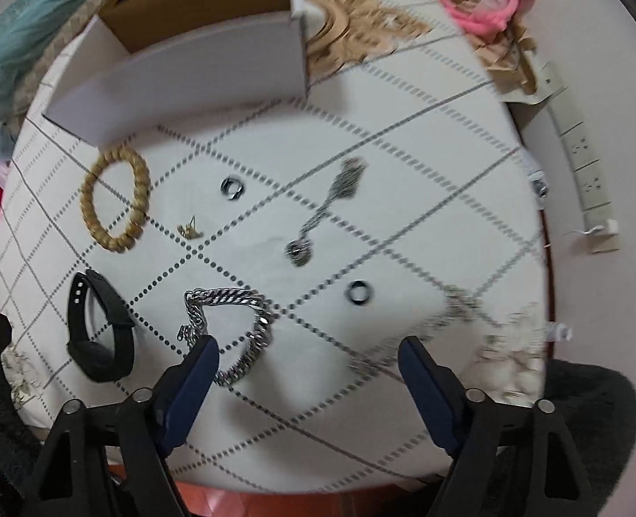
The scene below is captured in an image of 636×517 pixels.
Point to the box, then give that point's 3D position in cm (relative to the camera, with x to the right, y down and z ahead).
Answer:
(186,74), at (-7.2, -10.4, 11.5)

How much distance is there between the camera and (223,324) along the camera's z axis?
0.142 metres

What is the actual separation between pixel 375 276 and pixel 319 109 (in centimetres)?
10.9

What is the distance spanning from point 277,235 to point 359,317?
0.062 meters

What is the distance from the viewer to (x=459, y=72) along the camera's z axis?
15.9cm

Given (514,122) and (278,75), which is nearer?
(278,75)

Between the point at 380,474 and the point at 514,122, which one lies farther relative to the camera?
the point at 514,122

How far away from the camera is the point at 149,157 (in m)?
0.155

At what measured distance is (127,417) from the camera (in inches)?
2.13

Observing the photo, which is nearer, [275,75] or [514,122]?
[275,75]

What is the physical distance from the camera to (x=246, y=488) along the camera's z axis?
0.426ft

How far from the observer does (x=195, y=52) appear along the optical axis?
0.100 m

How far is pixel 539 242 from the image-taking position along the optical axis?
5.67 inches

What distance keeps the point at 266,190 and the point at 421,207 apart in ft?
0.293

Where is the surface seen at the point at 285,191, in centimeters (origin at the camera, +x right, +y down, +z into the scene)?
(-1.8, -3.8, 15.0)

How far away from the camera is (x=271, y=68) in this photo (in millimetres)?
125

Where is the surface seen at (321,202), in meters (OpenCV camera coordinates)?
(0.002, -0.031, 0.149)

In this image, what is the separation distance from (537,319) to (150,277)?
0.834 ft
